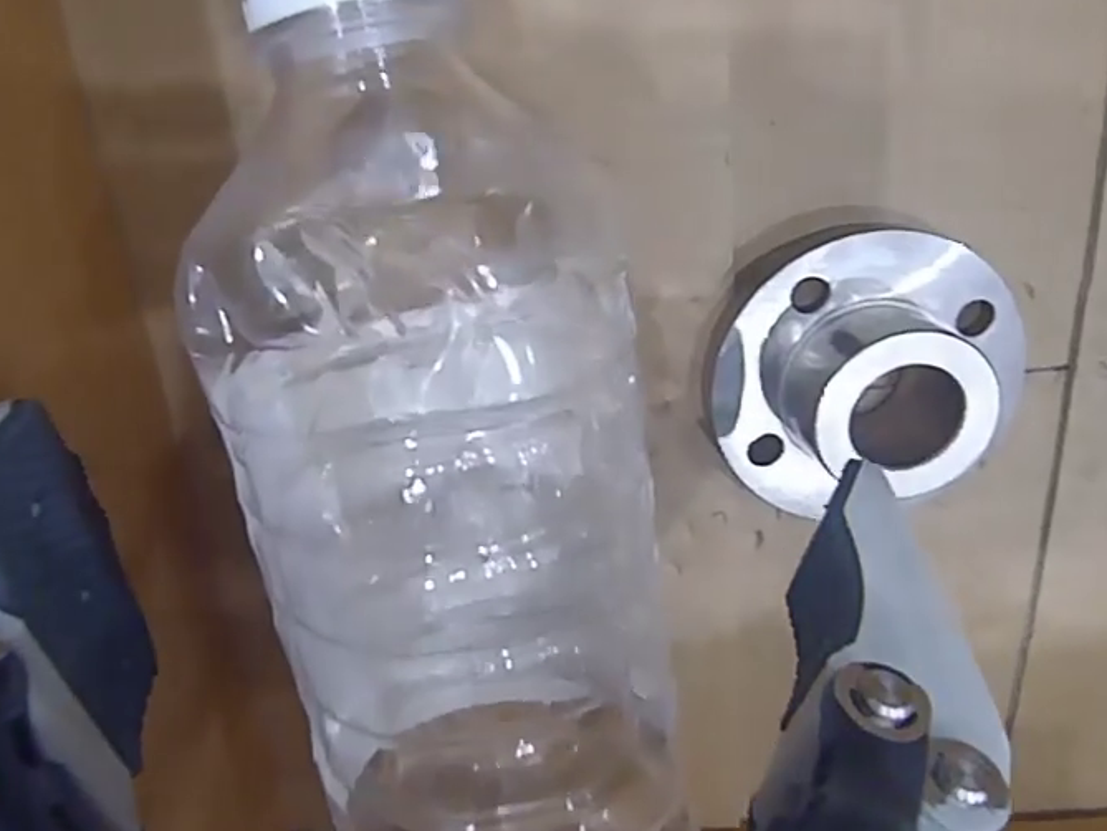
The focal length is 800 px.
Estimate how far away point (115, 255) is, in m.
0.16
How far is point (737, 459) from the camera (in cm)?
15.2
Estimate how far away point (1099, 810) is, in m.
0.17
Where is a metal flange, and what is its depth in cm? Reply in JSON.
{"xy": [879, 348], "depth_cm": 13.4}
